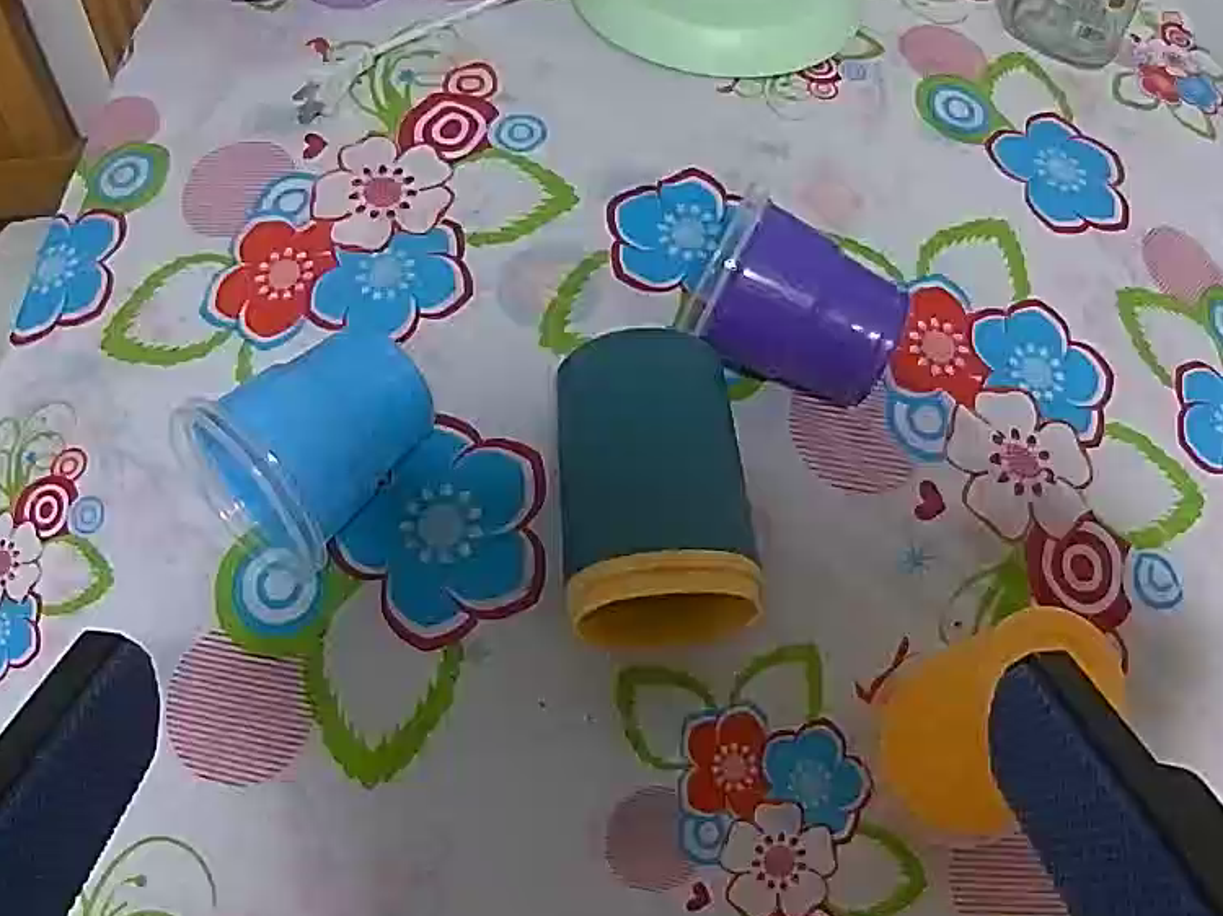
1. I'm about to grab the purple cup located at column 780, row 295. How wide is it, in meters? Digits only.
0.080
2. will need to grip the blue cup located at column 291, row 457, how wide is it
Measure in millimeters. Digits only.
61
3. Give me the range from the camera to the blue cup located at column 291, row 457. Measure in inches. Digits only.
12.9
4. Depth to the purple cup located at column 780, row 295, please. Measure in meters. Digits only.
0.375
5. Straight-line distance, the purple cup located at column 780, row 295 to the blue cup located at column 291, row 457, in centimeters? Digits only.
18.9
